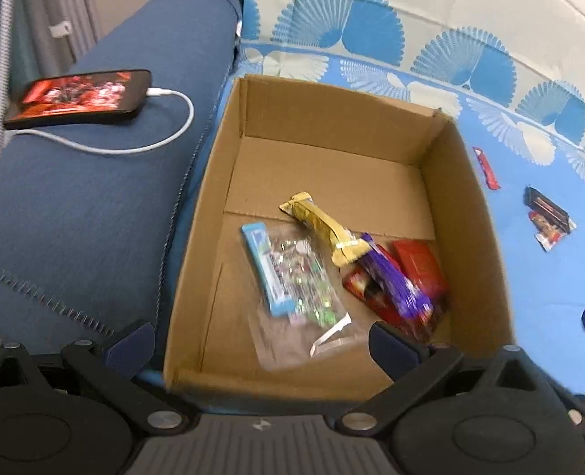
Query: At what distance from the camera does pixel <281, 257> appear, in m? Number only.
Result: 0.339
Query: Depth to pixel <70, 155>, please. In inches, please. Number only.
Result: 8.9
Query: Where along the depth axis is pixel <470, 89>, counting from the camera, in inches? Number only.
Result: 24.0
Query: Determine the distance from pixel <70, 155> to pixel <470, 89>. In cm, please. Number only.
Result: 75.0
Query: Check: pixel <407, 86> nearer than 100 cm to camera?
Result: yep
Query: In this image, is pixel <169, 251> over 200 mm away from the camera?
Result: yep
